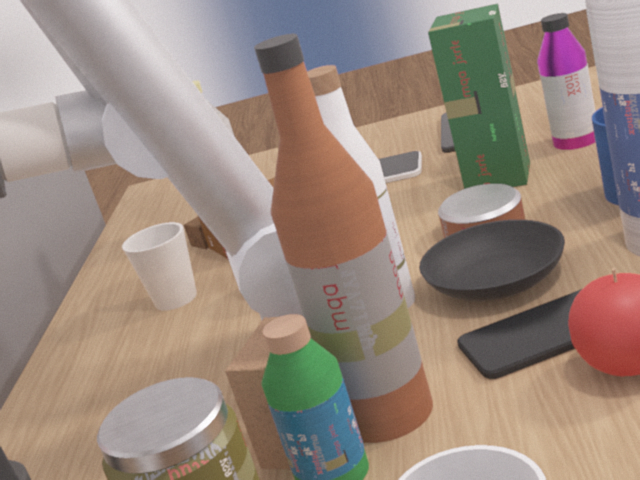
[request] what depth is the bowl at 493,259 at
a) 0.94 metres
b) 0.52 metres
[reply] a)
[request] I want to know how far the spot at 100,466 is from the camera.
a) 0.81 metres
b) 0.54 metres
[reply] a)
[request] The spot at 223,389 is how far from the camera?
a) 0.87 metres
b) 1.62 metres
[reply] a)
